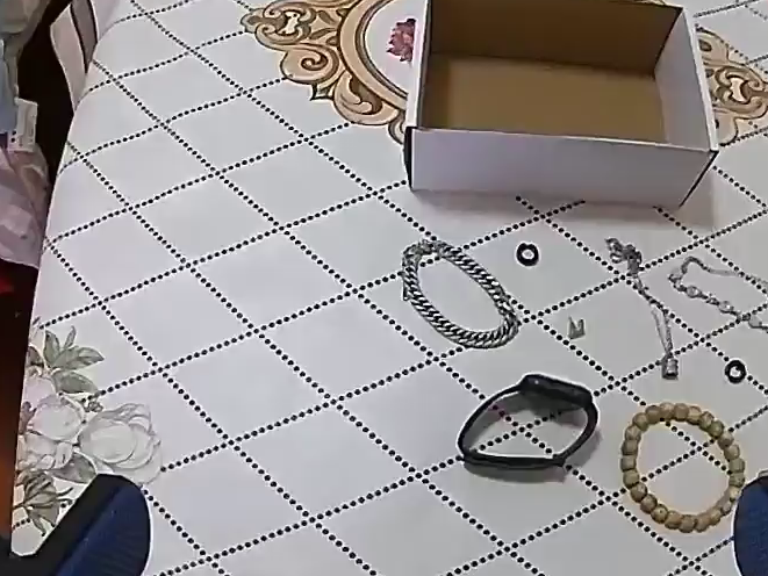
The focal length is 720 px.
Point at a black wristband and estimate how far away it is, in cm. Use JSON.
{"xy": [538, 387], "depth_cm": 37.8}
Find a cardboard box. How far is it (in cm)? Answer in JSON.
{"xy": [538, 93], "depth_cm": 49.0}
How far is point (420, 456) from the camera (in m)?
0.39
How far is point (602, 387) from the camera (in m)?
0.41
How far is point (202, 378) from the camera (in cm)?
40.3
